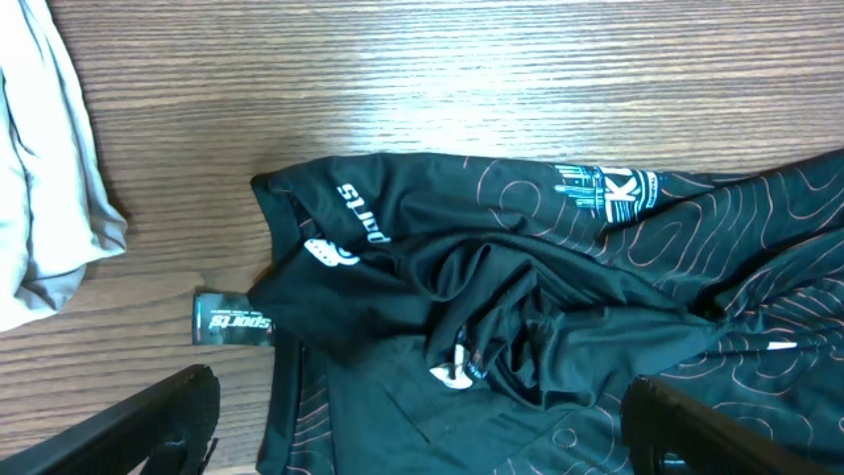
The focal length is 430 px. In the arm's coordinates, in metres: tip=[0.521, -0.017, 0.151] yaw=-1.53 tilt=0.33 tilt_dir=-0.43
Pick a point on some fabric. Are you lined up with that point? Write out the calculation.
Fabric: pixel (594, 275)
Going straight down, the gripper lands at: (382, 263)
Gap right in the picture ≈ 0.118 m
Gap up in the picture ≈ -0.009 m
Picture right, in the arm's axes = (cos(yaw), sin(yaw)) = (cos(-1.53), sin(-1.53)) = (0.041, -0.999)
Picture up, in the arm's axes = (-sin(yaw), cos(yaw)) = (0.999, 0.041)
Move = gap right × picture right + gap up × picture up = 0.118 × (0.041, -0.999) + (-0.009) × (0.999, 0.041) = (-0.004, -0.118) m
Goal = tip + move = (0.521, -0.017) + (-0.004, -0.118) = (0.517, -0.135) m
Distance to move = √((-0.004)² + (-0.118)²) = 0.118 m
Lined up (within 0.02 m)? 0.118 ≥ 0.02, so no
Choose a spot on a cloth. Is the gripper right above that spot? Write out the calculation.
Cloth: pixel (62, 226)
Going straight down, the gripper lands at: (382, 263)
Gap right in the picture ≈ -0.143 m
Gap up in the picture ≈ 0.023 m
Picture right, in the arm's axes = (cos(yaw), sin(yaw)) = (cos(-1.53), sin(-1.53)) = (0.041, -0.999)
Picture up, in the arm's axes = (-sin(yaw), cos(yaw)) = (0.999, 0.041)
Move = gap right × picture right + gap up × picture up = -0.143 × (0.041, -0.999) + 0.023 × (0.999, 0.041) = (0.017, 0.144) m
Goal = tip + move = (0.521, -0.017) + (0.017, 0.144) = (0.538, 0.127) m
Distance to move = √(0.017² + 0.144²) = 0.145 m
Lined up (within 0.02 m)? 0.145 ≥ 0.02, so no
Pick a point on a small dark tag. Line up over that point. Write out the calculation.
Small dark tag: pixel (230, 323)
Going straight down, the gripper lands at: (382, 263)
Gap right in the picture ≈ -0.085 m
Gap up in the picture ≈ -0.038 m
Picture right, in the arm's axes = (cos(yaw), sin(yaw)) = (cos(-1.53), sin(-1.53)) = (0.041, -0.999)
Picture up, in the arm's axes = (-sin(yaw), cos(yaw)) = (0.999, 0.041)
Move = gap right × picture right + gap up × picture up = -0.085 × (0.041, -0.999) + (-0.038) × (0.999, 0.041) = (-0.041, 0.083) m
Goal = tip + move = (0.521, -0.017) + (-0.041, 0.083) = (0.480, 0.066) m
Distance to move = √((-0.041)² + 0.083²) = 0.093 m
Lined up already (within 0.02 m)? 0.093 ≥ 0.02, so no
